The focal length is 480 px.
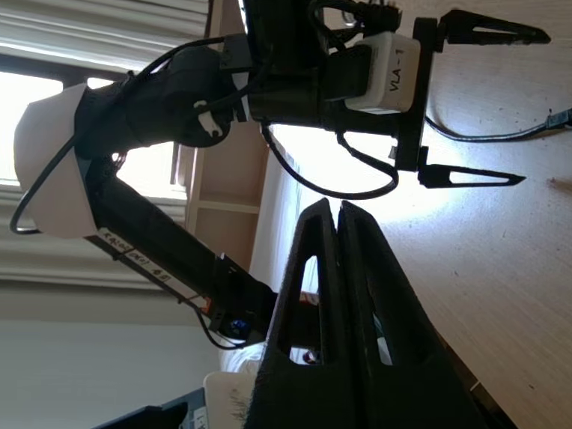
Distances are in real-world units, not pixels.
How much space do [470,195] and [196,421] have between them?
0.296m

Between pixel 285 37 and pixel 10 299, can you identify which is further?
pixel 10 299

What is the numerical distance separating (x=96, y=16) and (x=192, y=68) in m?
2.182

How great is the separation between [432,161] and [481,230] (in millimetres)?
116

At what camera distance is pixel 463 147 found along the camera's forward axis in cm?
44.6

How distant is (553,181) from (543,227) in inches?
1.28

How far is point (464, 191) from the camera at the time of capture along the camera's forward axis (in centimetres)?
43.7

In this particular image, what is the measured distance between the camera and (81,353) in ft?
8.042

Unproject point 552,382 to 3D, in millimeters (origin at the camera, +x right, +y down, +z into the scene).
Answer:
(178, 112, 313)

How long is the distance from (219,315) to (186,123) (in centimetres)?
29.1

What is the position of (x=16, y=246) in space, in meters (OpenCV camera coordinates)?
(-1.380, 0.166, 2.497)

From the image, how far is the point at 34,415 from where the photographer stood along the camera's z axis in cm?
203.7

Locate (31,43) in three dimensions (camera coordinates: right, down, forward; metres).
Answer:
(-1.160, -0.782, 2.259)

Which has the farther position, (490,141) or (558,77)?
(490,141)

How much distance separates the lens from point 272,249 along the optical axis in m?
2.332

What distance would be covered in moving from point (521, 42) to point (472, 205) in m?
0.138

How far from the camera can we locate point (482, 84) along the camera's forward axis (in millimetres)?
427

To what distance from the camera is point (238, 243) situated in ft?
9.143

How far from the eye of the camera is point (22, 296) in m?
2.611

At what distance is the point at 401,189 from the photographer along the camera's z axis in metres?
0.559

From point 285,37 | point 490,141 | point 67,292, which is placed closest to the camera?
point 285,37

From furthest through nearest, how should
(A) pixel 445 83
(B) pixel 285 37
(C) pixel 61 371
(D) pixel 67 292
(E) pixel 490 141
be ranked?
(D) pixel 67 292
(C) pixel 61 371
(A) pixel 445 83
(E) pixel 490 141
(B) pixel 285 37

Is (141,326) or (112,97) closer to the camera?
(112,97)
